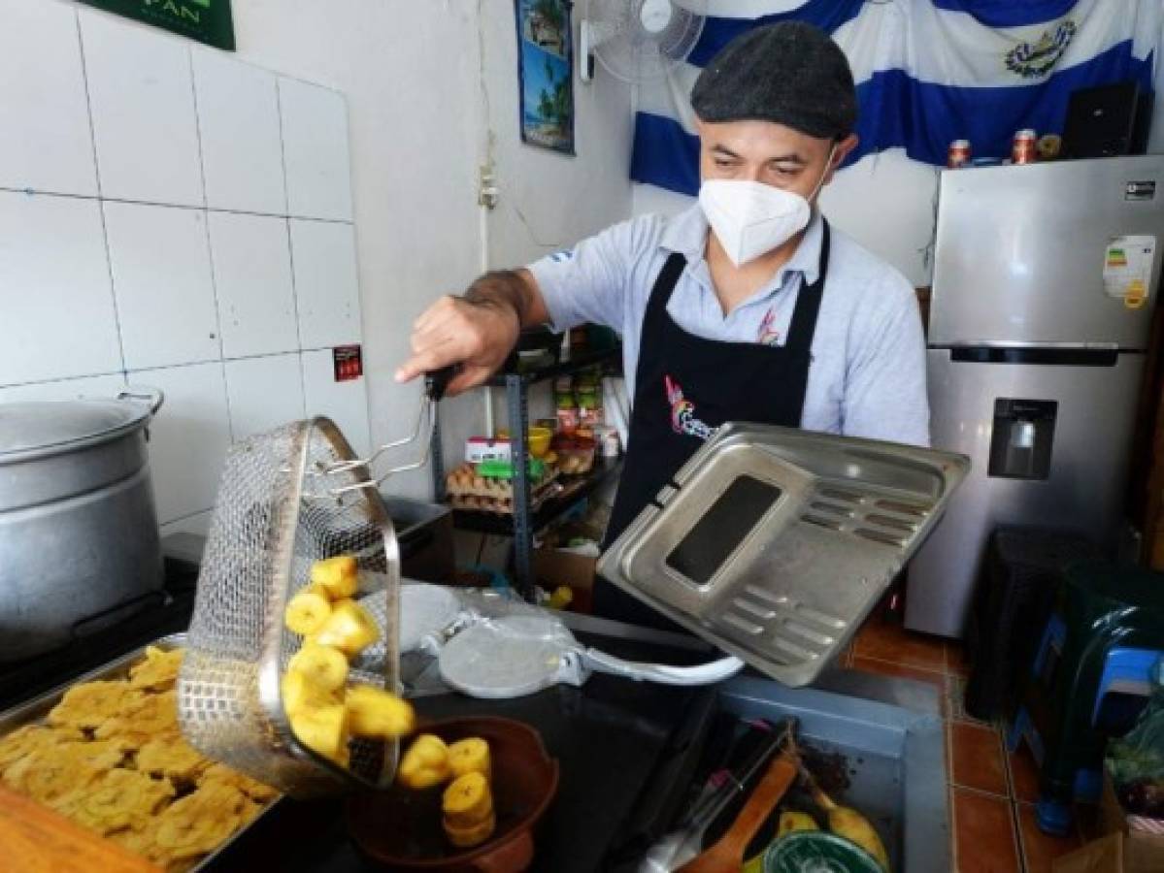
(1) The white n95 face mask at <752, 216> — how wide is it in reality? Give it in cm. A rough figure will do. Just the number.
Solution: 15
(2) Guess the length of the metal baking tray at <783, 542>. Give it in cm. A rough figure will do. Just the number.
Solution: 36
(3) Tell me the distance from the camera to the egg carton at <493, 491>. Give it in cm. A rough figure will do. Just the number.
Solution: 210
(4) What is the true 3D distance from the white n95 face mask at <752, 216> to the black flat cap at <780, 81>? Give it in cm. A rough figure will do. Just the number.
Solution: 18
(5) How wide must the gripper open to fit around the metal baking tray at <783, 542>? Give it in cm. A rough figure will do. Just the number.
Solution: 25
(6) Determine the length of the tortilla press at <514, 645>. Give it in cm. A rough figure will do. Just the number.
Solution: 37
